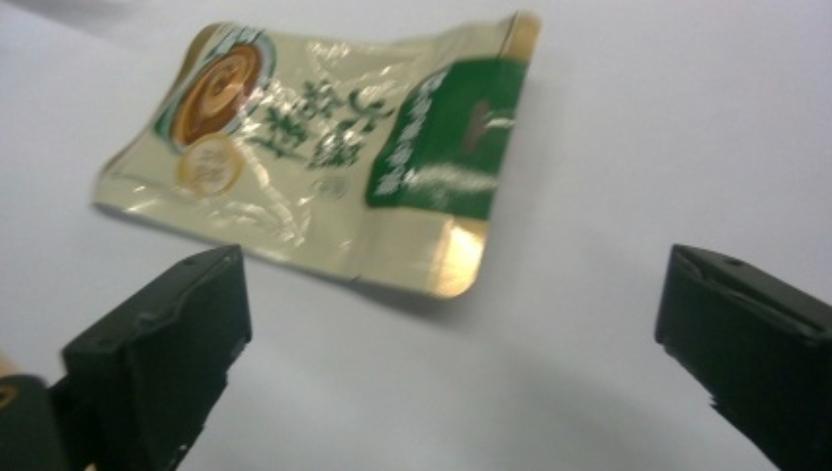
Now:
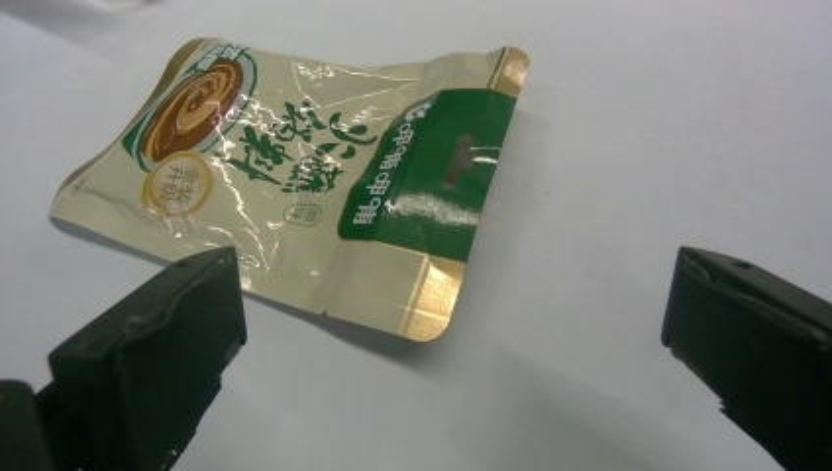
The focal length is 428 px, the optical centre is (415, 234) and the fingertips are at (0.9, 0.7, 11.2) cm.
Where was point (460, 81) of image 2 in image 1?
[472, 50]
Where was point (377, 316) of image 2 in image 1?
[405, 276]
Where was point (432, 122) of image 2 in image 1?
[447, 92]
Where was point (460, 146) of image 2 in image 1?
[475, 114]
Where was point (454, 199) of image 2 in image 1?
[472, 163]
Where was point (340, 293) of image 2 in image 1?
[370, 258]
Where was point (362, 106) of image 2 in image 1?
[378, 81]
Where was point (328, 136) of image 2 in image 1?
[349, 112]
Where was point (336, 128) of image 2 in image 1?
[356, 103]
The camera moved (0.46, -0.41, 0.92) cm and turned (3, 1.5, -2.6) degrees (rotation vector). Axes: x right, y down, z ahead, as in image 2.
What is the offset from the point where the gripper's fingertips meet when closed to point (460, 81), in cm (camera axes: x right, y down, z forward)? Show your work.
Same point in image 1: (472, 50)
Lens distortion: small
Without the rotation = (472, 50) rotated by (-3, -1.5, 2.6) degrees = (467, 79)
Parallax in x = 467 - 460 = 7 px, too small to triangulate
Estimated depth ≈ 16.9 cm
Right of the camera = (x - centre x) · depth / focal length = (460 - 415) · 16.9 / 428 = 1.8 cm
Down from the camera = (y - centre y) · depth / focal length = (81 - 234) · 16.9 / 428 = -6.0 cm
From the fingertips = (right, down, depth) - fingertips = (1.8, -6.0, 16.9) - (0.9, 0.7, 11.2) = (0.9, -6.7, 5.7) cm
Between the fingers? no
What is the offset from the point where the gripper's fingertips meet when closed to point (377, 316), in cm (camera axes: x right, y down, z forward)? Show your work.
Same point in image 1: (405, 276)
Lens distortion: small
Without the rotation = (405, 276) rotated by (-3, -1.5, 2.6) degrees = (391, 298)
Parallax in y = 298 - 316 = -18 px
Pixels from centre = 298 - 234 = 64 px
Depth = (focal length · move down - pixels from centre · move ahead) / parallax = (428 · (-0.41) - 64 · 0.92) / (-18) = (-175.48 - 58.88) / (-18) = -234.36 / (-18) = 13.0 cm
Right of the camera = (x - centre x) · depth / focal length = (377 - 415) · 13.0 / 428 = -1.2 cm
Down from the camera = (y - centre y) · depth / focal length = (316 - 234) · 13.0 / 428 = 2.5 cm
From the fingertips = (right, down, depth) - fingertips = (-1.2, 2.5, 13.0) - (0.9, 0.7, 11.2) = (-2.1, 1.8, 1.8) cm
Between the fingers? no
